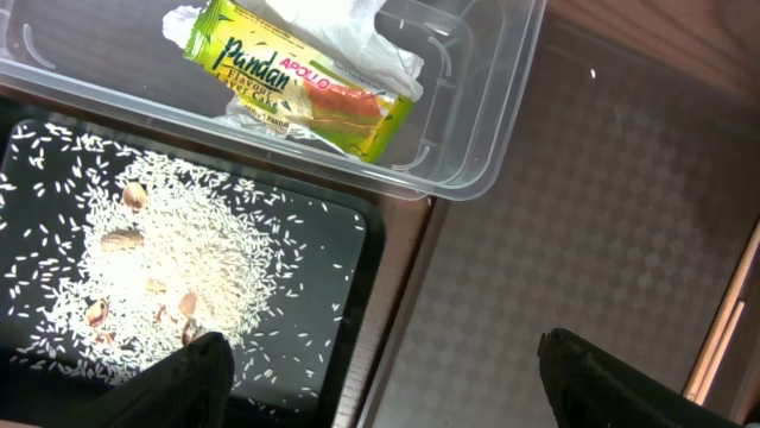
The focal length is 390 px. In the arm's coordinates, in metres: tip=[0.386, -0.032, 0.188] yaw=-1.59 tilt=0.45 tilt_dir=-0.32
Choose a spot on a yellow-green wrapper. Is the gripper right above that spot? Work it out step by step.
Yellow-green wrapper: at (297, 89)
Going straight down, the gripper lands at: (344, 253)
Gap right in the picture ≈ -0.033 m
Gap up in the picture ≈ 0.108 m
Picture right, in the arm's axes = (cos(yaw), sin(yaw)) = (cos(-1.59), sin(-1.59)) = (-0.019, -1.000)
Picture up, in the arm's axes = (-sin(yaw), cos(yaw)) = (1.000, -0.019)
Move = gap right × picture right + gap up × picture up = -0.033 × (-0.019, -1.000) + 0.108 × (1.000, -0.019) = (0.109, 0.031) m
Target = tip + move = (0.386, -0.032) + (0.109, 0.031) = (0.495, -0.001) m
Length of the move = √(0.109² + 0.031²) = 0.113 m
Lined up (within 0.02 m)? 0.113 ≥ 0.02, so no
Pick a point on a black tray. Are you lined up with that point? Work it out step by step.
Black tray: at (344, 244)
Going straight down, the gripper lands at: (344, 253)
Gap right in the picture ≈ 0.000 m
Gap up in the picture ≈ 0.006 m
Picture right, in the arm's axes = (cos(yaw), sin(yaw)) = (cos(-1.59), sin(-1.59)) = (-0.019, -1.000)
Picture up, in the arm's axes = (-sin(yaw), cos(yaw)) = (1.000, -0.019)
Move = gap right × picture right + gap up × picture up = 0.000 × (-0.019, -1.000) + 0.006 × (1.000, -0.019) = (0.006, 0.000) m
Target = tip + move = (0.386, -0.032) + (0.006, 0.000) = (0.392, -0.032) m
Length of the move = √(0.006² + 0.000²) = 0.006 m
Lined up (within 0.02 m)? 0.006 < 0.02, so yes
